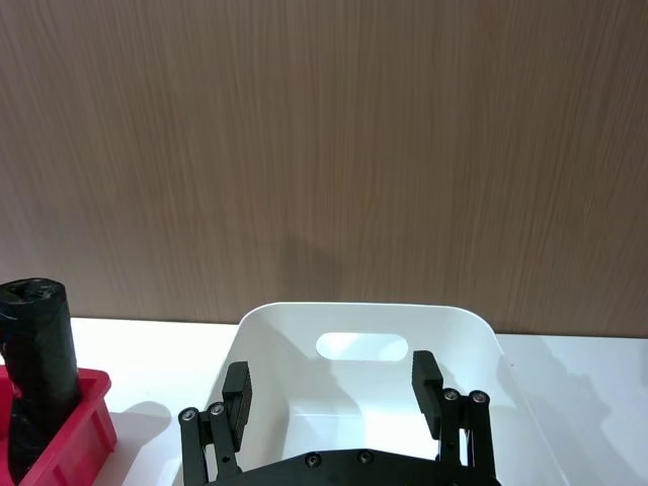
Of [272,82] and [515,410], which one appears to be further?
[272,82]

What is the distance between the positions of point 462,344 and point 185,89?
0.337 m

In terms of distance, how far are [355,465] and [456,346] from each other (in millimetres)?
240

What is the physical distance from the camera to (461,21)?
32.7cm

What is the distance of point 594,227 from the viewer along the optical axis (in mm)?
397

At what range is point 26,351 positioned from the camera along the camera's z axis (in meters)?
0.268

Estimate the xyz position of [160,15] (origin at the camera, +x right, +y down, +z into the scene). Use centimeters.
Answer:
(-14.3, -20.1, 34.9)

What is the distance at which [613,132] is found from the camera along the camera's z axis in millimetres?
355

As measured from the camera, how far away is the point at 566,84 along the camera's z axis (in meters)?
0.340

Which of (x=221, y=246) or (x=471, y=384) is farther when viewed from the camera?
(x=221, y=246)

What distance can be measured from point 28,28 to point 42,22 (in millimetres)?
15

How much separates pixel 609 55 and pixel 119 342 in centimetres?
57.6

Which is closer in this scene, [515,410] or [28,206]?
[515,410]

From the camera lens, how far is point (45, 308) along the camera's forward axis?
26.5 cm

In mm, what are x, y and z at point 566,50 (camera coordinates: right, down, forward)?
(203, -161, 329)

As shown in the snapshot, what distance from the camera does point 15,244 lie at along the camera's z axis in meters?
0.478

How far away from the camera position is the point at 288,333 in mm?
340

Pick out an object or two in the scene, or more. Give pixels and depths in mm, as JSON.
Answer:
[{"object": "white box", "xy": [366, 317], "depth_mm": 331}]
